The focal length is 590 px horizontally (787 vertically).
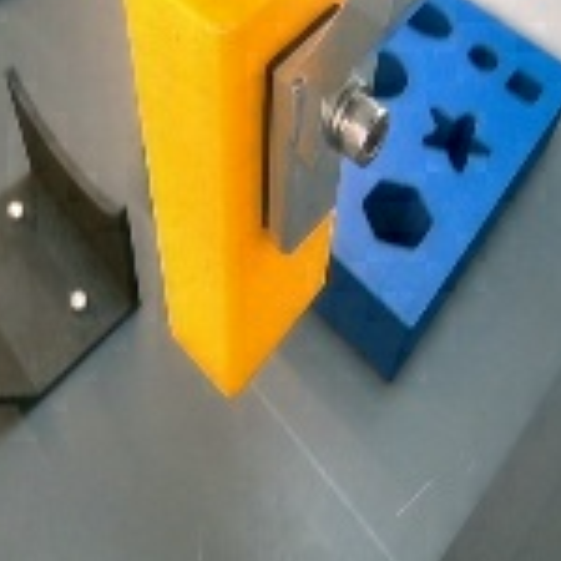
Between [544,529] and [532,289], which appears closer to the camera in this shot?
[544,529]

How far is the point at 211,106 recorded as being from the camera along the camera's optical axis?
0.394 feet

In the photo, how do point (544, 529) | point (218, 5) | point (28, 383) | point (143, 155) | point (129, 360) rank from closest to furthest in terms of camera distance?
1. point (218, 5)
2. point (544, 529)
3. point (28, 383)
4. point (129, 360)
5. point (143, 155)

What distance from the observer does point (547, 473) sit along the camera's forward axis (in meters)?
0.32

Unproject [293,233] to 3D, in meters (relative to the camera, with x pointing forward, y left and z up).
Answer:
(0.142, -0.003, 0.008)

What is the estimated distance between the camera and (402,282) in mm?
343

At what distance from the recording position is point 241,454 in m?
0.34

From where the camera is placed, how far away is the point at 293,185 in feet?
0.43

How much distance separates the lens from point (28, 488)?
0.32 metres

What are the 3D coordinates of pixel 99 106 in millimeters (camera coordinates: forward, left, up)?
(455, 144, 104)

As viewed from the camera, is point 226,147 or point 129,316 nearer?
point 226,147

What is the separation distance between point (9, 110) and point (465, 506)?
1.278 feet

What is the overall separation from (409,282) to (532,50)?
7.98 inches

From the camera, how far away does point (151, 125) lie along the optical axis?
0.14 m

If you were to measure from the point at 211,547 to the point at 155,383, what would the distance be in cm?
8.4

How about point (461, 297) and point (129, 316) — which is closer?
point (129, 316)

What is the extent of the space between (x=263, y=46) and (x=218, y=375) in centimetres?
8.3

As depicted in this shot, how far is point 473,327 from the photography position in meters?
0.40

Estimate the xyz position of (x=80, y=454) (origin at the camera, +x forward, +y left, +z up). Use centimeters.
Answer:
(33.1, 11.7, -7.6)

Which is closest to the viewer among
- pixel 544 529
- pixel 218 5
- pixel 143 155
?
pixel 218 5

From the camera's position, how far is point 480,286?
1.350ft

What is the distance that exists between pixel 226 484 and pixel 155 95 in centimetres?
23.3

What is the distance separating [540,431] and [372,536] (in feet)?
0.36
